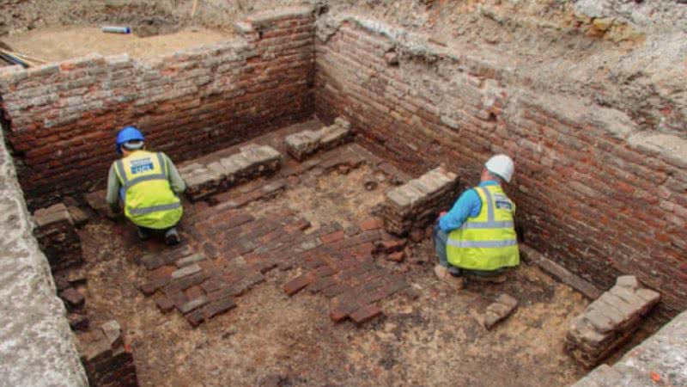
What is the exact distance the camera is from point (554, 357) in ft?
15.9

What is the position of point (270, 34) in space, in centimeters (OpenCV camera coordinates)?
(-86, -186, 716)

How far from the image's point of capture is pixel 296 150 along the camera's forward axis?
709 cm

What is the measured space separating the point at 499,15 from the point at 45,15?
20.8 ft

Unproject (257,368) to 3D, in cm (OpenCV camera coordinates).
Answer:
(-66, 134, 468)

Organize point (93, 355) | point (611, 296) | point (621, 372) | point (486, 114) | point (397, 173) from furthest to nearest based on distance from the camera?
1. point (397, 173)
2. point (486, 114)
3. point (611, 296)
4. point (93, 355)
5. point (621, 372)

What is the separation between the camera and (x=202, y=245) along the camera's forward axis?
5918 mm

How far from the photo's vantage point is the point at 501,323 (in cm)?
512

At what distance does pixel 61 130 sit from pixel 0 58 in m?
1.73

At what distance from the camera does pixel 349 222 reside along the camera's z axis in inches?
247

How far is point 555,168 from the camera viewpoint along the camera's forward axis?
535cm

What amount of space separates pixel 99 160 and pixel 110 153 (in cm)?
14

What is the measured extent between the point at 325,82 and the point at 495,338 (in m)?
4.01

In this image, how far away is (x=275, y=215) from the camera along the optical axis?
20.8 ft

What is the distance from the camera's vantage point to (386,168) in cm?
705

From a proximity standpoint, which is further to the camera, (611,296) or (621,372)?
(611,296)

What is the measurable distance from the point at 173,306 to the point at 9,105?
2555 mm

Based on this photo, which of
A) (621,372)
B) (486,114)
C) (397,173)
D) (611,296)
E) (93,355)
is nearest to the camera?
(621,372)

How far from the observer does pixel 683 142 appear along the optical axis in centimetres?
457

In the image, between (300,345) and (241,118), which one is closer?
(300,345)

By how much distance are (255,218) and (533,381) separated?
3.11m

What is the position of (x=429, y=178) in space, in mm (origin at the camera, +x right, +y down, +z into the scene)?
(871, -152, 6145)

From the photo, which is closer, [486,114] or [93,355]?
[93,355]
